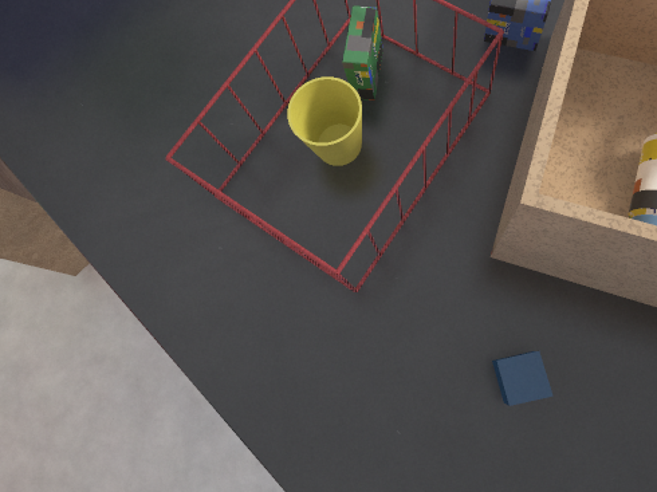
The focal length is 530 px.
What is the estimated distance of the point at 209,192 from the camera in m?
0.660

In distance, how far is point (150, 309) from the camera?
666 millimetres

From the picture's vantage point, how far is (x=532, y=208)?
39.2 centimetres

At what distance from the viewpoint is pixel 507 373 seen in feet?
1.751

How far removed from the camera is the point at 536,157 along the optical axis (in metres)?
0.395

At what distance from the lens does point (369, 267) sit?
621 millimetres

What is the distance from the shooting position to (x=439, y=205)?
2.050 feet

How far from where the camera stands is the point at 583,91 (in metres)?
0.616
